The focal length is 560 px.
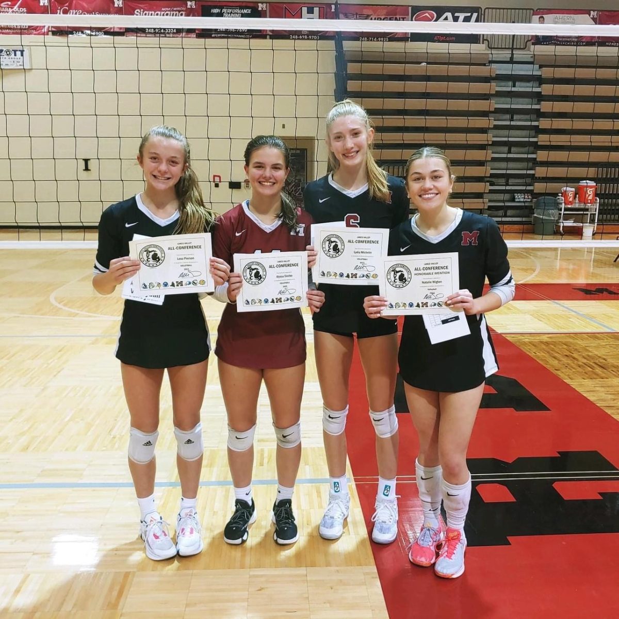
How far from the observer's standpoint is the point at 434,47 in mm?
11430

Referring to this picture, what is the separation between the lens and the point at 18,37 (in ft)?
38.0

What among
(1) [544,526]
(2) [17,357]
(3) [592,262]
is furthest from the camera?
(3) [592,262]

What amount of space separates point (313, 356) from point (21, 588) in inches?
114

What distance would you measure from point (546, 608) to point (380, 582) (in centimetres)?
56

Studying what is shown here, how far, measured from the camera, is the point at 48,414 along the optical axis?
3.38 meters

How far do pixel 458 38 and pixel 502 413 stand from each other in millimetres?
10877

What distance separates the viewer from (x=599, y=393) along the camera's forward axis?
371cm

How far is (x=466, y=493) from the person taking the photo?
2002 mm

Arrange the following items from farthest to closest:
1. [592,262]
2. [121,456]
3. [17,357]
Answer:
1. [592,262]
2. [17,357]
3. [121,456]

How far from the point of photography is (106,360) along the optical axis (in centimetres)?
436

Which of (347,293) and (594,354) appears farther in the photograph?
(594,354)

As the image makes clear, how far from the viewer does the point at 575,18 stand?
11.7 meters

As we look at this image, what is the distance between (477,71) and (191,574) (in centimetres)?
1166

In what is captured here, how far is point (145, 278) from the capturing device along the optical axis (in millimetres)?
1938

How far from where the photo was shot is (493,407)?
11.5ft

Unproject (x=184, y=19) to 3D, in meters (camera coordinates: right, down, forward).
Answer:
(-0.84, -1.95, 3.76)

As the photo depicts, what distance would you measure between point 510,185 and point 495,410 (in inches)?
383

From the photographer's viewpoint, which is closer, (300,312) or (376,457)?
(300,312)

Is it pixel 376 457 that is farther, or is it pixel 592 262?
pixel 592 262

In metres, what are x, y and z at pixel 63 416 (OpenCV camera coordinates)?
(-1.48, 0.64, 3.37)

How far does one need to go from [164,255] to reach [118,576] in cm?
119

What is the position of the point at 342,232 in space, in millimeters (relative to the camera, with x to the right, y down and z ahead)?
(121, -281, 2037)
